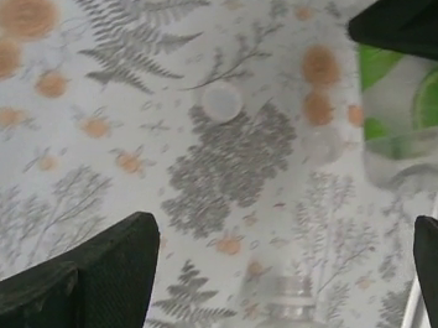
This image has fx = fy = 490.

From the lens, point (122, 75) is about 38.0 centimeters away.
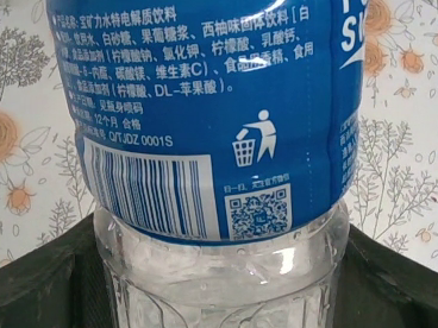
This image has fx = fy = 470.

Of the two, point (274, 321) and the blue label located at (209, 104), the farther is point (274, 321).
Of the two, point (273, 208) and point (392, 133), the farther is point (392, 133).
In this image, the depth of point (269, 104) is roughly 7.3 centimeters.
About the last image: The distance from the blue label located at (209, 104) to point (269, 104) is 0.9 centimeters.
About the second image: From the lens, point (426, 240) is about 35.8 centimeters away.
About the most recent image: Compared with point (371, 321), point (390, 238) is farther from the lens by 26.7 centimeters.
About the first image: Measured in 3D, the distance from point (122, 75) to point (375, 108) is 20.3 centimeters.
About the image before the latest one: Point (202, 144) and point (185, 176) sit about 2.9 centimeters from each other.
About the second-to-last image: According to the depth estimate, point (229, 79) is 40.2 centimeters from the camera.
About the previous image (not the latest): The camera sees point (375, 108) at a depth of 26.1 centimeters.
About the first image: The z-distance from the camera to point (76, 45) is 37.6 centimeters.
